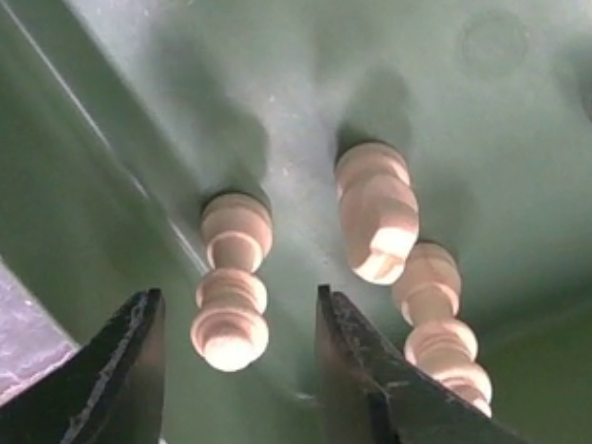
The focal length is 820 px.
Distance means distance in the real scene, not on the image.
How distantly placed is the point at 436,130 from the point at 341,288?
0.050 meters

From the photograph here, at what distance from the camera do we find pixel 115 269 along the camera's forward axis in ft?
0.566

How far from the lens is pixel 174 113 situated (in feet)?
0.614

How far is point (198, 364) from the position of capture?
0.628 ft

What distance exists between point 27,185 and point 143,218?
0.148ft

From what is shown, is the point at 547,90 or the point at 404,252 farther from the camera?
the point at 547,90

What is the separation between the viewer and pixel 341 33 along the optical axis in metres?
0.178

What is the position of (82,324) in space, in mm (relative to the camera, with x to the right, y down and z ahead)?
(-40, 19, 151)

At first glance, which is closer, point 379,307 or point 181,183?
point 181,183

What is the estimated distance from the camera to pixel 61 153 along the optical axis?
173 millimetres

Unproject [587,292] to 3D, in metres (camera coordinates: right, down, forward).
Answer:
(0.074, 0.018, 0.216)

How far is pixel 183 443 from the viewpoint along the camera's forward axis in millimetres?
169

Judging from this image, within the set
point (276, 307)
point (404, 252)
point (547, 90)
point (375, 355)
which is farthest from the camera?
point (276, 307)

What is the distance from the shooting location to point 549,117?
190mm

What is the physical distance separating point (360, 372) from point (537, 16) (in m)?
0.109

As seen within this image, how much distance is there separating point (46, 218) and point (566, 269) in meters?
0.130

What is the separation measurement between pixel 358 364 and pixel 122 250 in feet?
0.299

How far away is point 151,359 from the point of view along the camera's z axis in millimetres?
114

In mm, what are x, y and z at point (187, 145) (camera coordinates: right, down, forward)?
(-26, -18, 192)

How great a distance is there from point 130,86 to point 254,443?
9.0 cm

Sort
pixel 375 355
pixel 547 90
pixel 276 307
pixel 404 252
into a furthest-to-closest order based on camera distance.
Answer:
pixel 276 307 > pixel 547 90 > pixel 404 252 > pixel 375 355

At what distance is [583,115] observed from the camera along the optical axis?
0.624ft
